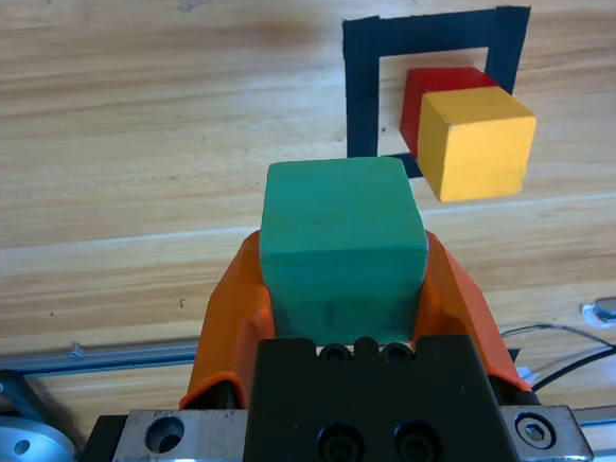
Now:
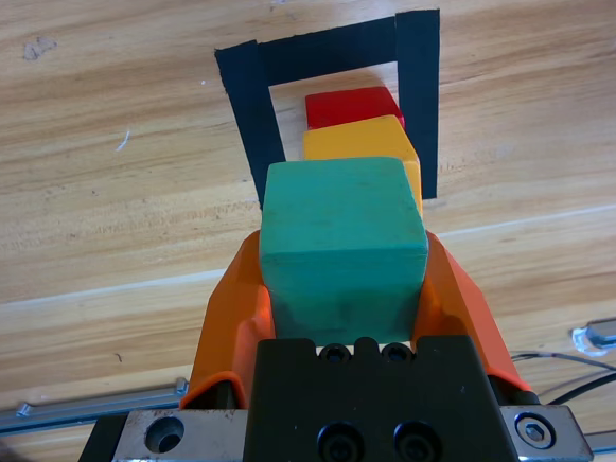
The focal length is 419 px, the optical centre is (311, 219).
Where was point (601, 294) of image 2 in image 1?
[612, 273]
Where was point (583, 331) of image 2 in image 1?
[592, 307]
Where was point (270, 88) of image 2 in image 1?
[381, 59]
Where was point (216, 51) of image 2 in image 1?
[344, 21]
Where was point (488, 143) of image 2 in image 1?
[546, 126]
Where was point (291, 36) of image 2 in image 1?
[408, 16]
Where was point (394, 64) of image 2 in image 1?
[486, 49]
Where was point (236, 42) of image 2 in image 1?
[363, 16]
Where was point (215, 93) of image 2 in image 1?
[334, 59]
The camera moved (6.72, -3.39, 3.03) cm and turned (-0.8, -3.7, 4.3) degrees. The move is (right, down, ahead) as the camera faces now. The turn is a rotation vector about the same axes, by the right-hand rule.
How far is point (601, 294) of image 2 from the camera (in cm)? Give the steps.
Same point in image 1: (612, 273)
Lens distortion: small
Corrected for the turn = (612, 273) rotated by (0.8, 3.7, -4.3) degrees = (658, 245)
Shift in x = 658 − 601 = 57 px
Pixels from centre = 658 − 311 = 347 px
Depth = (focal length × move right − pixels from centre × move ahead) / shift = (419 × 6.72 − 347 × 3.03) / 57 = (2815.68 − 1051.41) / 57 = 1764.27 / 57 = 31.0 cm
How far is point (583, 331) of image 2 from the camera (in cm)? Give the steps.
Same point in image 1: (592, 307)
Lens distortion: small
Corrected for the turn = (592, 307) rotated by (0.8, 3.7, -4.3) degrees = (638, 282)
Shift in x = 638 − 583 = 55 px
Pixels from centre = 638 − 311 = 327 px
Depth = (focal length × move right − pixels from centre × move ahead) / shift = (419 × 6.72 − 327 × 3.03) / 55 = (2815.68 − 990.81) / 55 = 1824.87 / 55 = 33.2 cm
